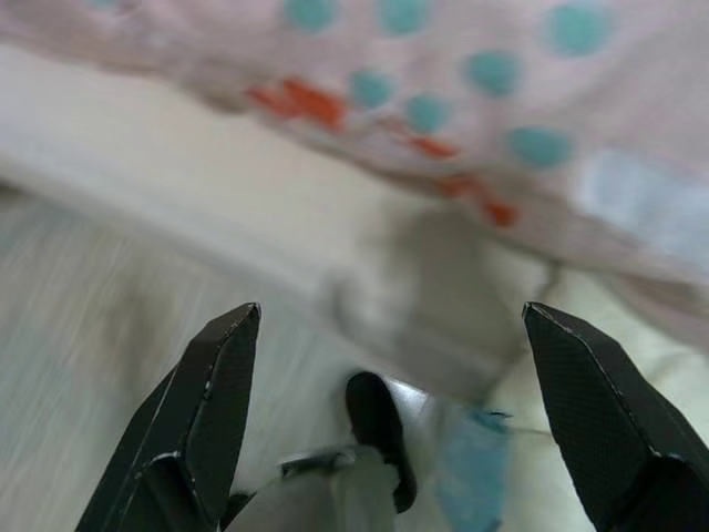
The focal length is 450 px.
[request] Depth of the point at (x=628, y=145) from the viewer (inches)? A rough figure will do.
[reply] 4in
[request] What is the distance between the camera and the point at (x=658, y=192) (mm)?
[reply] 109mm
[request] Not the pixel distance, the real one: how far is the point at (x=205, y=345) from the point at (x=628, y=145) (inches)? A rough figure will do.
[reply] 4in
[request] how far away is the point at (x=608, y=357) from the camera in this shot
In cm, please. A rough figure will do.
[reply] 8cm
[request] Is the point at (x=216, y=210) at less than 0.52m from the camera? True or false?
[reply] True
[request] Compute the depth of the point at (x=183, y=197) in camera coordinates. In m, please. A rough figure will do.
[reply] 0.23m
